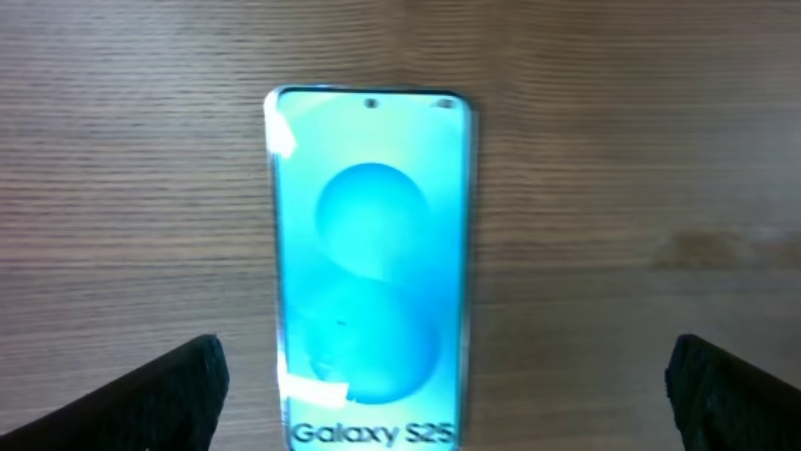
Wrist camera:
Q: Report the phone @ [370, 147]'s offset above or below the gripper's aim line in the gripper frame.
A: up 2 centimeters
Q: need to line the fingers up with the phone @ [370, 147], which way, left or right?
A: left
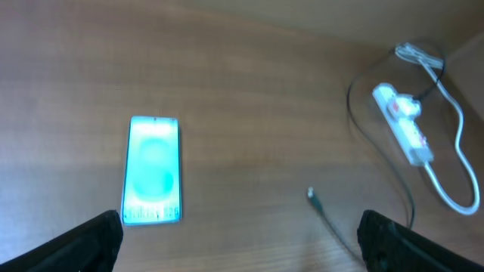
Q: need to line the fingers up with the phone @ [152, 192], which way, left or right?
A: left
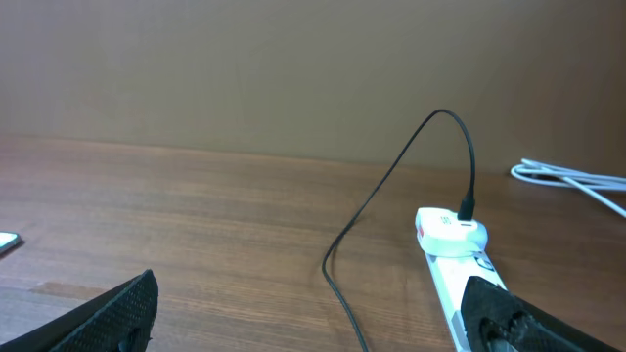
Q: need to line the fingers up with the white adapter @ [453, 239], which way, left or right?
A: right
